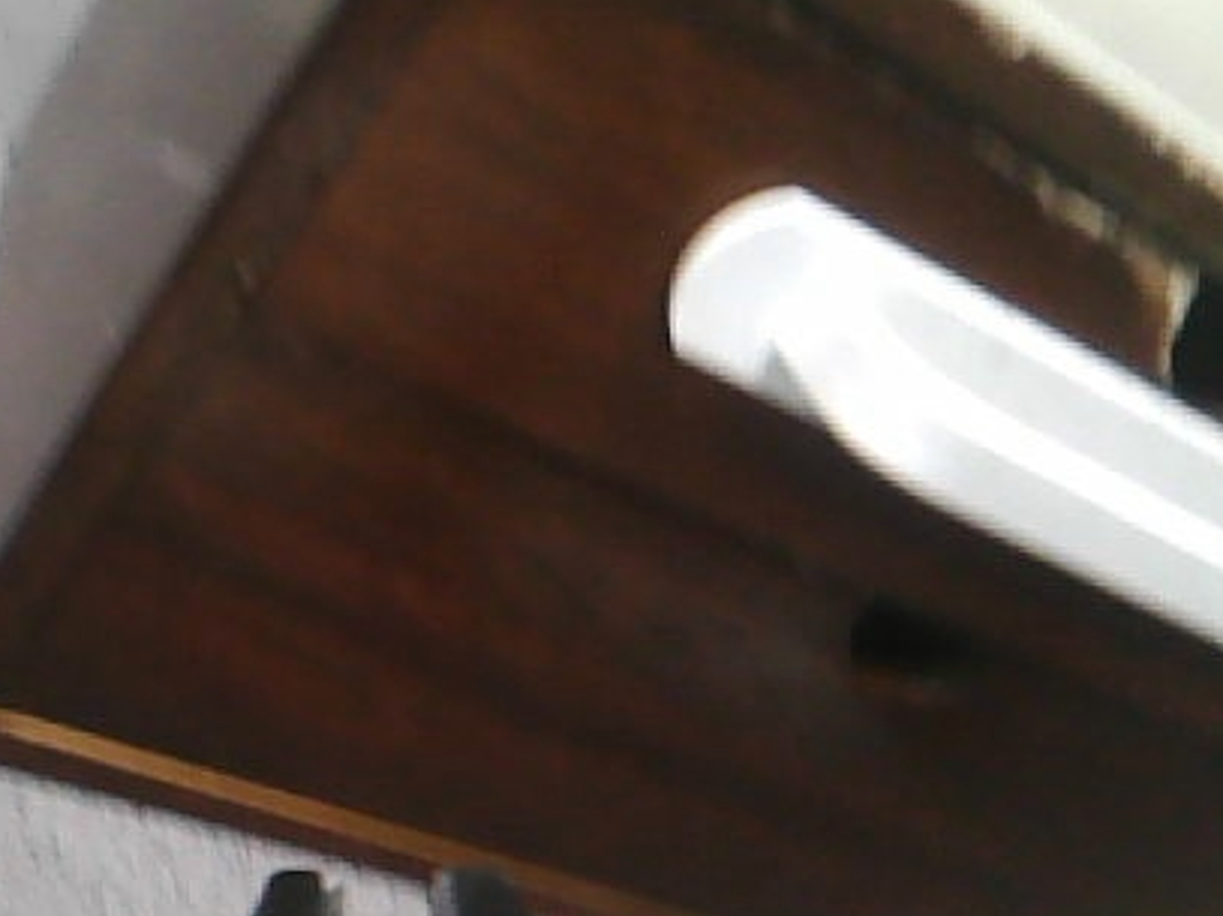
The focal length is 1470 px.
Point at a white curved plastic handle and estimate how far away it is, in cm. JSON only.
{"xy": [957, 397], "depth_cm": 22.4}
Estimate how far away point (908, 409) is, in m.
0.216
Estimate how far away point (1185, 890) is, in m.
0.350
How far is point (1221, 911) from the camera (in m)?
0.358
